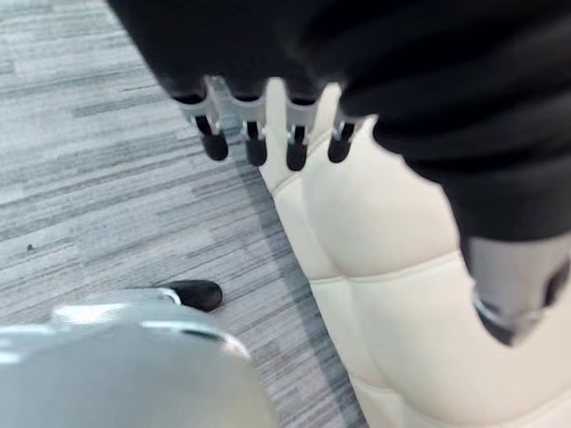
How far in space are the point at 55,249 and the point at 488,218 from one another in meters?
0.637

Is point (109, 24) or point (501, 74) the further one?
point (109, 24)

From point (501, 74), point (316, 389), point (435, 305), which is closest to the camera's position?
point (501, 74)

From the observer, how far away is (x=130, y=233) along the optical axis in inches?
20.84

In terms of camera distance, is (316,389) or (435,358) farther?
(316,389)

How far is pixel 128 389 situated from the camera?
147 mm

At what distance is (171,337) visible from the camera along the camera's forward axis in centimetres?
19.9

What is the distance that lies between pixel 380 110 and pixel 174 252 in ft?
1.800

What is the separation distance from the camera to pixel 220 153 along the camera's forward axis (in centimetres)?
17.4

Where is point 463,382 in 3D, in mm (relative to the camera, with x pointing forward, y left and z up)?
(273, -174, -162)

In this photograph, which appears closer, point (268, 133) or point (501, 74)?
point (501, 74)

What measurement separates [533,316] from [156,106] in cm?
69.4

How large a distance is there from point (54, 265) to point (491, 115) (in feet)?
2.099

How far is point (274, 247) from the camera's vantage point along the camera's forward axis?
0.608m

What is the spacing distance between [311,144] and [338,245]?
0.438 feet

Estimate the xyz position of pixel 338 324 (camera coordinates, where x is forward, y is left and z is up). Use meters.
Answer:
(0.448, -0.077, -0.169)

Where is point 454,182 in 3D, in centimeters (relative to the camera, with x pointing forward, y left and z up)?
(8.4, -5.1, 1.3)

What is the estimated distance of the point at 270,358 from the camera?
556 millimetres

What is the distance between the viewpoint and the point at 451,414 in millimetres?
285

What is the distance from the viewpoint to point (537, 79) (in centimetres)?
6.0

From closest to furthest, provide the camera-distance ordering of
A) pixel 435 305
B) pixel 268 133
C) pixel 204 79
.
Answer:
pixel 204 79
pixel 435 305
pixel 268 133

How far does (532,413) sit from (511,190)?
31.7 centimetres

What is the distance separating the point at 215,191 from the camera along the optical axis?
59.5 cm
